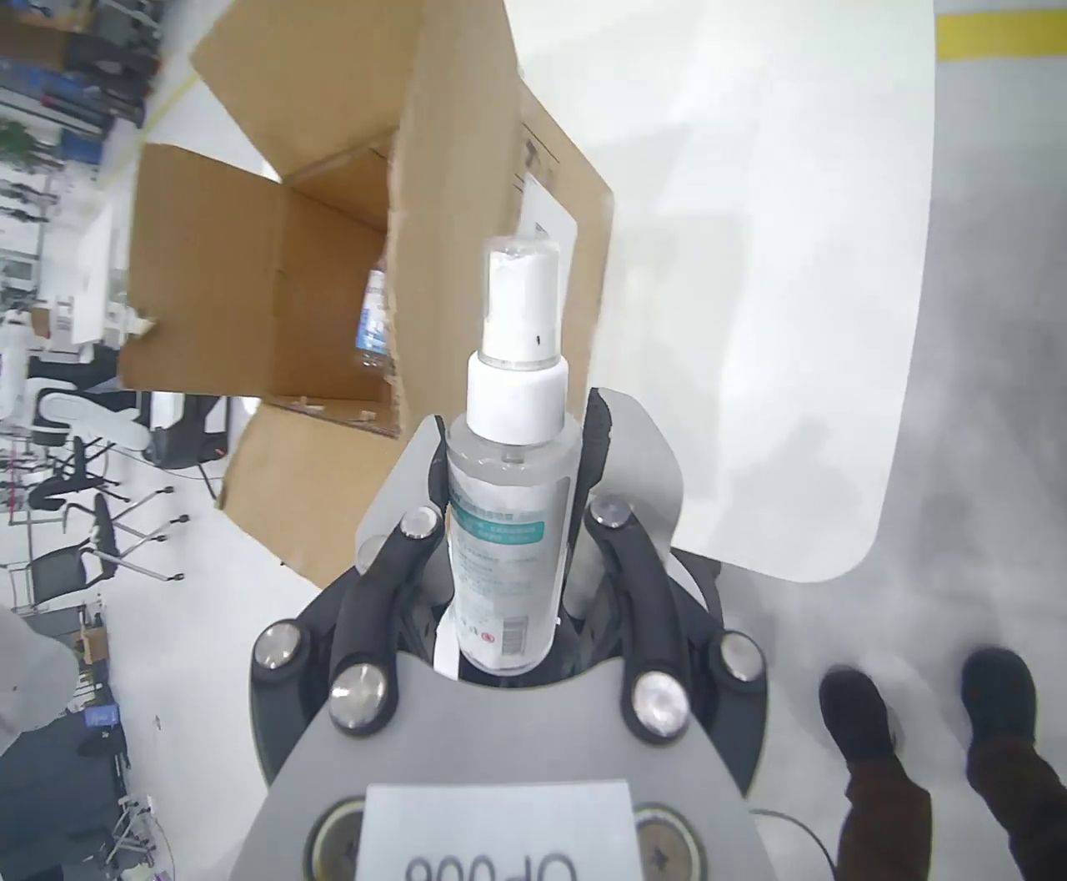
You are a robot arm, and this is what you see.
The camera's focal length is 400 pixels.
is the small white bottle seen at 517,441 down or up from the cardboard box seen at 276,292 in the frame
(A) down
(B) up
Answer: A
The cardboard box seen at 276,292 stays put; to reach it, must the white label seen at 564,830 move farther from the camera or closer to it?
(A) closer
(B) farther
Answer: B
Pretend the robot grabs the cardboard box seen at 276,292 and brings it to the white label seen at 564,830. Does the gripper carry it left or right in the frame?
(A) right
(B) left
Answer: A
